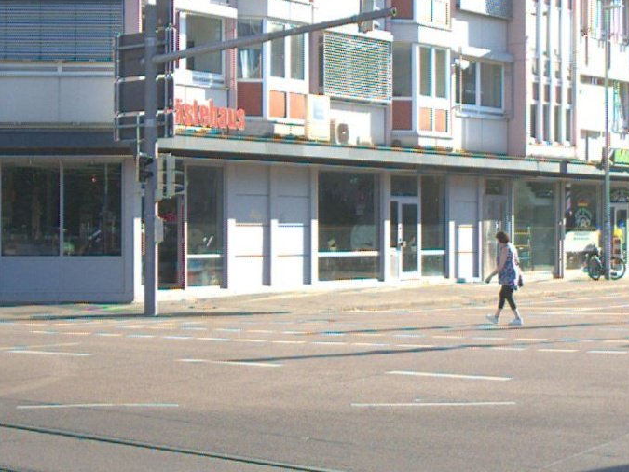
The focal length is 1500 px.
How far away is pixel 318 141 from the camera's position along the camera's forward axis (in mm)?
38564

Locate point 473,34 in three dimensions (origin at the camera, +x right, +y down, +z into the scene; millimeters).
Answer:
(4909, -5903, 46539)

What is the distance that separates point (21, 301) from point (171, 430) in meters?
23.4

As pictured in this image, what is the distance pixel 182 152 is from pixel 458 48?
13.7 metres

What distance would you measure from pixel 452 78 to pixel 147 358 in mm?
28167

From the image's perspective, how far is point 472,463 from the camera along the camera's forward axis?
34.3ft

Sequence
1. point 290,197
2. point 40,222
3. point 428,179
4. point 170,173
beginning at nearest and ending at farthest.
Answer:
point 170,173 < point 290,197 < point 40,222 < point 428,179

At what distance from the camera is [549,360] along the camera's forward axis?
17.9 meters

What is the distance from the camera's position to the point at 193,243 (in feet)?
124

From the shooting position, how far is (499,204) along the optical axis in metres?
47.7

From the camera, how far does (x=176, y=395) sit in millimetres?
14365

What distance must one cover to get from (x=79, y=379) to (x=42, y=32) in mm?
19304

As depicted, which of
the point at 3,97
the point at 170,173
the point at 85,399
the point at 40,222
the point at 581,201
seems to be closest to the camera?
the point at 85,399

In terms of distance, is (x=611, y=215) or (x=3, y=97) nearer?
(x=3, y=97)

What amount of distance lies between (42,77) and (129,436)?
23.5 metres

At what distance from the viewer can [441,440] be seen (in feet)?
37.4

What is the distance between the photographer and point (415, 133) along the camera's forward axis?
4325 cm

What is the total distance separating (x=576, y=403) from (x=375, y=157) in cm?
2751

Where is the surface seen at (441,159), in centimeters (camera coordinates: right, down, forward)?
(359, -208, 4286)

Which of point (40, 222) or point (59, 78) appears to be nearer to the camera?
point (59, 78)

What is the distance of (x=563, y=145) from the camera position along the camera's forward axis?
163ft

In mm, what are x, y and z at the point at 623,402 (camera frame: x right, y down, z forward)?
(2795, 1435, 13723)

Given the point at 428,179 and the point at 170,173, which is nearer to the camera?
the point at 170,173
